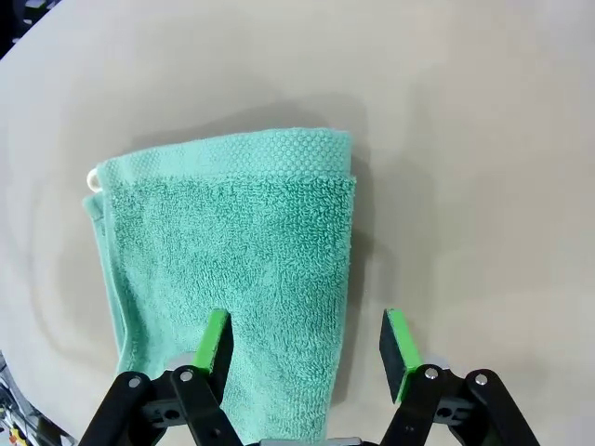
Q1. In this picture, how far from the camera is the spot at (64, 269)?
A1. 27.2 cm

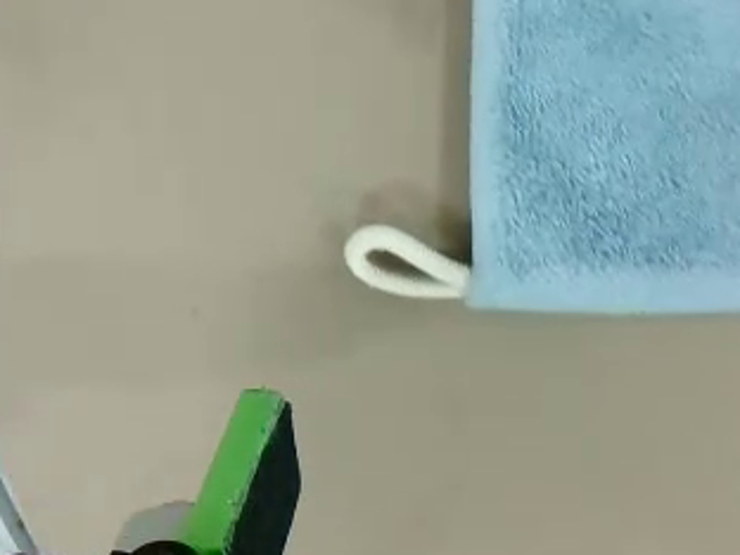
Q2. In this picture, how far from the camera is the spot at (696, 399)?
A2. 23.8 cm

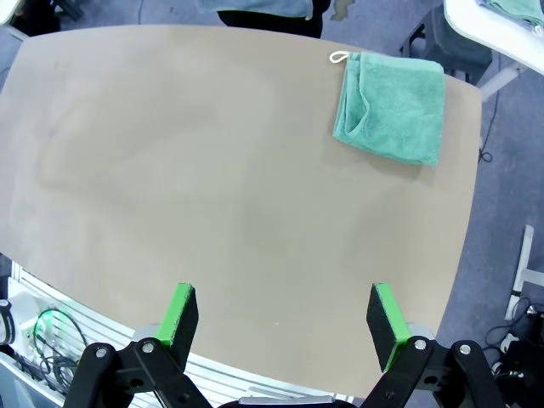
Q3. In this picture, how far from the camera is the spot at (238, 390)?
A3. 62.4 cm

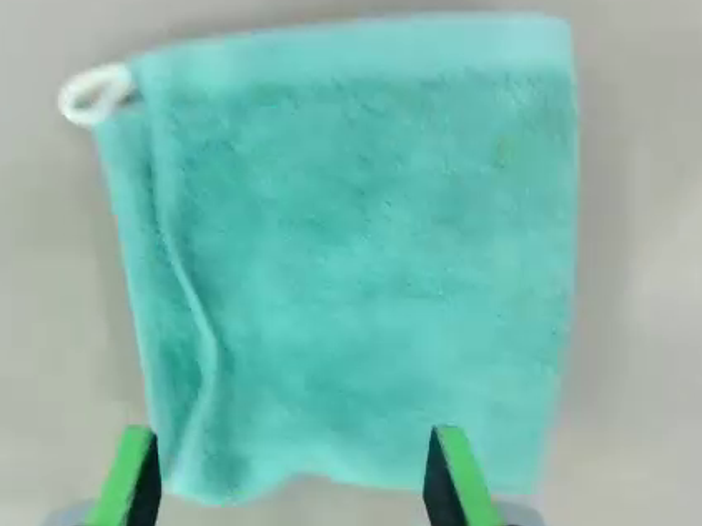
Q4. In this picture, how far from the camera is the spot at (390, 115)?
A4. 20.2 cm

